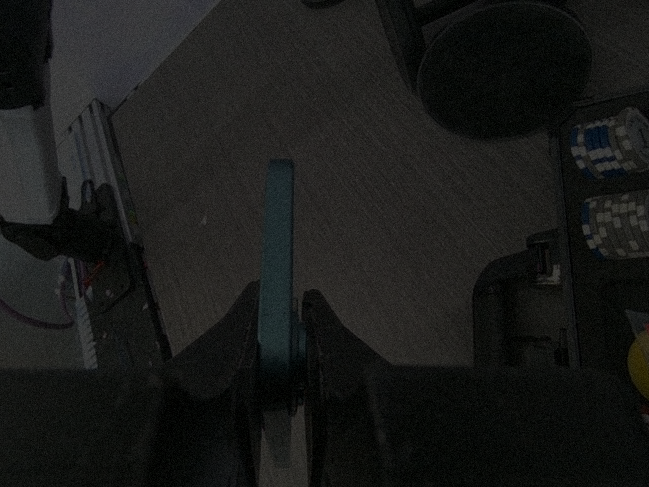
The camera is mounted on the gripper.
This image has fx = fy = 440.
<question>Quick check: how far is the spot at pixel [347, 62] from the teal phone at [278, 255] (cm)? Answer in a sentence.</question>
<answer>The spot at pixel [347, 62] and the teal phone at [278, 255] are 42.5cm apart.</answer>
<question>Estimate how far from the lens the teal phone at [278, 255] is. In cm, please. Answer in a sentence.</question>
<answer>The distance between the lens and the teal phone at [278, 255] is 10.4cm.</answer>
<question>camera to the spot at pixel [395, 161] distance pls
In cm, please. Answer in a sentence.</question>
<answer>From where the picture was taken, the spot at pixel [395, 161] is about 41.1cm away.</answer>
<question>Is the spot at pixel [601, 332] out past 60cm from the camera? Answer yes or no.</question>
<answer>no</answer>
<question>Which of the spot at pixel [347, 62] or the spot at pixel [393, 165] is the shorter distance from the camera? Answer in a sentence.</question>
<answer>In the depth comparison of the spot at pixel [347, 62] and the spot at pixel [393, 165], the closer one is the spot at pixel [393, 165].</answer>
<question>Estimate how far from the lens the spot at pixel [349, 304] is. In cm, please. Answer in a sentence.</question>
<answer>The distance from the camera to the spot at pixel [349, 304] is 39.0cm.</answer>
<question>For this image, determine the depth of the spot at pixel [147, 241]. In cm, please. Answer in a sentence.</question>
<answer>Seen from the camera, the spot at pixel [147, 241] lies at a depth of 55.9cm.</answer>
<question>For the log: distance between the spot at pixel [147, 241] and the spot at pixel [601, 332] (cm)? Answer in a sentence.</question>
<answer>The straight-line distance between the spot at pixel [147, 241] and the spot at pixel [601, 332] is 49.5cm.</answer>
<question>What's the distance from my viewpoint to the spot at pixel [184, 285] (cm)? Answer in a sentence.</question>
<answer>In this image, the depth of the spot at pixel [184, 285] is roughly 50.0cm.</answer>
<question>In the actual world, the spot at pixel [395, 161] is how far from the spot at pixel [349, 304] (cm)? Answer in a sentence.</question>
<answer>Taking depth into account, the spot at pixel [395, 161] and the spot at pixel [349, 304] are 13.8cm apart.</answer>
